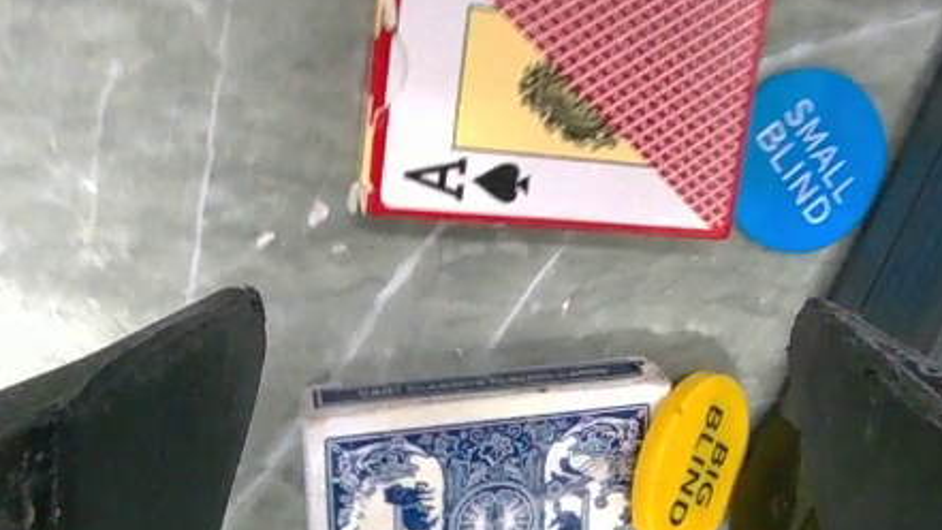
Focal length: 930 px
With 0.3 in more along my pointing direction, would I still be short of the yellow Big Blind button at (691, 456)?
yes
What side-to-side motion aligns the claw with the yellow Big Blind button at (691, 456)? Reply in plain English.
For the yellow Big Blind button at (691, 456): 1.6 in to the right.
